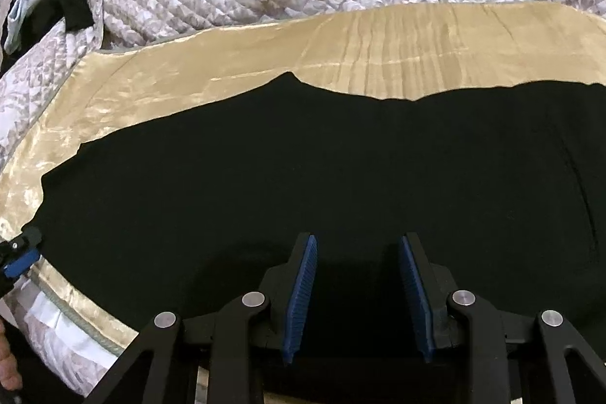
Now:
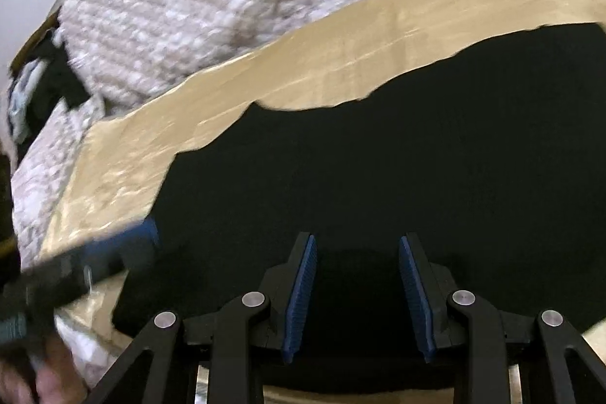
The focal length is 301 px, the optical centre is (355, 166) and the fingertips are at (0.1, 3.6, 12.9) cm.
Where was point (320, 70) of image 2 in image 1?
[361, 59]
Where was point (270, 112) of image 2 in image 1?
[306, 87]
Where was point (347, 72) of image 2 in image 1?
[391, 69]
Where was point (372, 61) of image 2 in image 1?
[420, 66]
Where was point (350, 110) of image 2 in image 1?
[395, 108]
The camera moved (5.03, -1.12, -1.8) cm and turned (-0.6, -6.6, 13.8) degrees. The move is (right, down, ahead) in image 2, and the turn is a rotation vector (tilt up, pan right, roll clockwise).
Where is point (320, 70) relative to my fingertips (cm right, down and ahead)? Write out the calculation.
In image 1: (361, 59)
Lens distortion: small
Without the rotation = (361, 59) rotated by (0.6, 6.6, -13.8) degrees = (369, 53)
Shift in x = 369 − 320 = 49 px
Pixels from centre = 369 − 355 = 14 px
Depth = (focal length × move right − pixels from centre × move ahead) ÷ shift = (301 × 5.03 − 14 × (-1.8)) ÷ 49 = (1514.03 − (-25.2)) ÷ 49 = 1539.23 ÷ 49 = 31.4 cm
Right of the camera ≈ -3.8 cm
Down from the camera ≈ -10.4 cm
Offset = (right, down, depth) − fingertips = (-3.8, -10.4, 31.4) − (0.1, 3.6, 12.9) = (-3.9, -14.0, 18.5) cm
Would closing now pinch that exact spot? no
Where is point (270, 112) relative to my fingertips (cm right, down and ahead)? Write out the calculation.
In image 1: (306, 87)
Lens distortion: small
Without the rotation = (306, 87) rotated by (0.6, 6.6, -13.8) degrees = (323, 95)
Shift in x = 323 − 270 = 53 px
Pixels from centre = 323 − 355 = -32 px
Depth = (focal length × move right − pixels from centre × move ahead) ÷ shift = (301 × 5.03 − (-32) × (-1.8)) ÷ 53 = (1514.03 − 57.6) ÷ 53 = 1456.43 ÷ 53 = 27.5 cm
Right of the camera ≈ -8.1 cm
Down from the camera ≈ -5.0 cm
Offset = (right, down, depth) − fingertips = (-8.1, -5.0, 27.5) − (0.1, 3.6, 12.9) = (-8.2, -8.6, 14.6) cm
Would closing now pinch that exact spot? no
